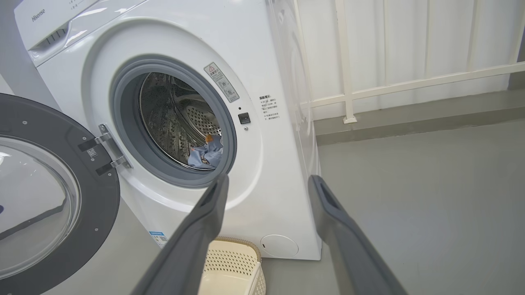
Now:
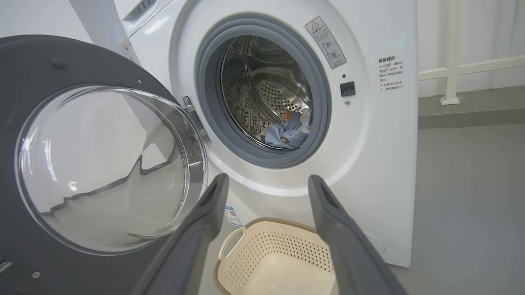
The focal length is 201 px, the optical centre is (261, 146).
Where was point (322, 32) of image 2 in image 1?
[218, 75]
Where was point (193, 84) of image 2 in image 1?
[108, 112]
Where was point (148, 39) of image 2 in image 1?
[58, 70]
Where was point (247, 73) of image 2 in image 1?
[172, 99]
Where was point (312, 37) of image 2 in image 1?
[211, 78]
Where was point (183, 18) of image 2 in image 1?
[94, 53]
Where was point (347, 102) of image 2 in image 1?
[245, 128]
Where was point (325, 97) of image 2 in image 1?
[229, 125]
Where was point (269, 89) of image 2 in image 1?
[196, 114]
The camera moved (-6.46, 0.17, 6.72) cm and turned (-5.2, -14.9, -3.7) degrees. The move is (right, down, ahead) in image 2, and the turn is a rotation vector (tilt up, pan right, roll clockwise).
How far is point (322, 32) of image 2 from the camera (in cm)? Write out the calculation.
In image 1: (218, 75)
Lens distortion: small
With the camera's turn undone = (218, 75) rotated by (5.2, 14.9, 3.7) degrees = (276, 54)
Parallax in x = 276 - 322 = -46 px
Pixels from centre = 276 - 261 = 15 px
Depth = (focal length * move right - pixels from centre * move ahead) / parallax = (201 * (-6.46) - 15 * 6.72) / (-46) = (-1298.46 - 100.8) / (-46) = -1399.26 / (-46) = 30.4 cm
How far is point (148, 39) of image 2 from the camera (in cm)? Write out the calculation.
In image 1: (58, 70)
Lens distortion: too large to triangulate
Estimated depth: about 44.4 cm
